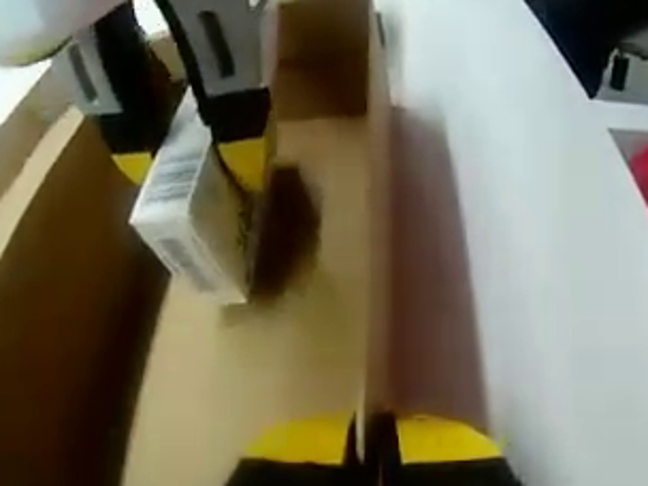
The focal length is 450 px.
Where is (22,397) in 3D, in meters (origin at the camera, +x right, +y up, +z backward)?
(-0.132, -0.068, -0.155)

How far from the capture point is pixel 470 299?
202 mm

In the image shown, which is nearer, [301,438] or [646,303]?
[301,438]

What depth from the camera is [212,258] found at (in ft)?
0.578

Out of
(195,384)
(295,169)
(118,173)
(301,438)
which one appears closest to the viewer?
(301,438)

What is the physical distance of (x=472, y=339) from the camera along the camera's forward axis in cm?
18.9

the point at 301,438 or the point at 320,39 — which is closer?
the point at 301,438

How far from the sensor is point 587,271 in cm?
19.3

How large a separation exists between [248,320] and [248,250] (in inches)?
1.44

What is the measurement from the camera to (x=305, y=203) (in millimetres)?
255

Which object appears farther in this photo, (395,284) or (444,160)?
(444,160)

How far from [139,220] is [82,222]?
0.224 ft

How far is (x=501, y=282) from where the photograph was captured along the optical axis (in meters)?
0.203

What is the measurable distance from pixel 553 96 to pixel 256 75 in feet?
0.746

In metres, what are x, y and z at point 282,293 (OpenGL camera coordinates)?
(-0.021, -0.025, -0.223)

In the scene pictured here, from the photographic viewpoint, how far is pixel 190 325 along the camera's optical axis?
0.736ft

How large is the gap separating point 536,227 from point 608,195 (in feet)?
0.170

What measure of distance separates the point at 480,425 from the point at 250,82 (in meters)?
0.160

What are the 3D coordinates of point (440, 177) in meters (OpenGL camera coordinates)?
(0.067, 0.038, -0.254)

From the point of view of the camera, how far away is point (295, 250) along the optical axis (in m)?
0.237

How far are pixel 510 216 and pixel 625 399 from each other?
11.4cm

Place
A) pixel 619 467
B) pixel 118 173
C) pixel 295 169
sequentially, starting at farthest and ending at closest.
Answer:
pixel 295 169 > pixel 118 173 > pixel 619 467

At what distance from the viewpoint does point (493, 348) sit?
0.605 ft
